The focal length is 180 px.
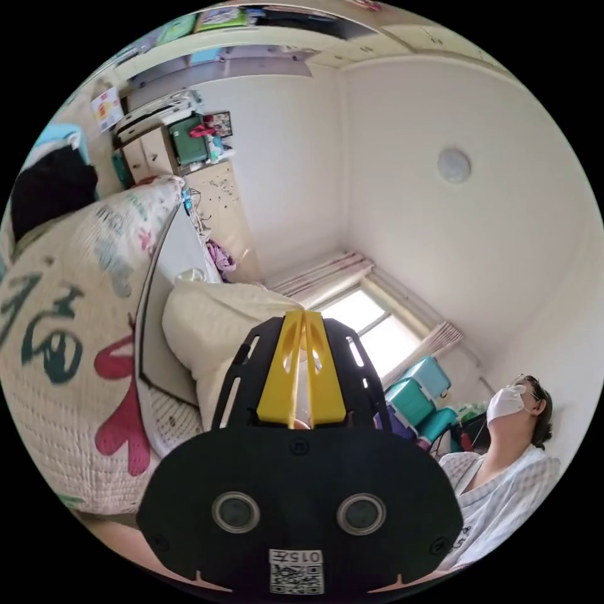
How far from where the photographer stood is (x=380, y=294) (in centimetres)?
296.4

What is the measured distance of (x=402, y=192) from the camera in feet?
6.033

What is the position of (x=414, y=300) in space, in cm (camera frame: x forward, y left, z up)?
(265.1, -188.3, 12.1)

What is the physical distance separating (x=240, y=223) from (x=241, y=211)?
0.162 meters

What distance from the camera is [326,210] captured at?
111.34 inches

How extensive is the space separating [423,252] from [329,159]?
2.008 meters

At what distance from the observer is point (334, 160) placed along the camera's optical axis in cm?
219.8

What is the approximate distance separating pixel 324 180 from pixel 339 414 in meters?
3.170

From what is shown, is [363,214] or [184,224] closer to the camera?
[184,224]

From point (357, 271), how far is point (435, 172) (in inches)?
79.85

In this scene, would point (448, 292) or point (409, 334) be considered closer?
point (448, 292)

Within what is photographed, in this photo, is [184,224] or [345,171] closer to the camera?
[184,224]

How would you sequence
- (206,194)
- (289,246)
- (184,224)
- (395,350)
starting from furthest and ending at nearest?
(289,246) → (395,350) → (206,194) → (184,224)

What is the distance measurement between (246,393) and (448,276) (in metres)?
2.761

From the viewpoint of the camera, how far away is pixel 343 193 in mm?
2724

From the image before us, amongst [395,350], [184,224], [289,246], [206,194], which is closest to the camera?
[184,224]

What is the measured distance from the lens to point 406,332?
8.445 ft

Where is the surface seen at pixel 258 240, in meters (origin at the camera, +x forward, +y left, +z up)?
(2.611, 0.710, 1.063)

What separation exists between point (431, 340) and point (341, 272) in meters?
1.842

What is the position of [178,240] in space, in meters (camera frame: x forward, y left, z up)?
(0.638, 0.555, 0.298)

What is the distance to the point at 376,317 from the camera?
9.291 ft

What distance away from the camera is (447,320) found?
7.274 feet

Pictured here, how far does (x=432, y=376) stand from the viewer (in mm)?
1342
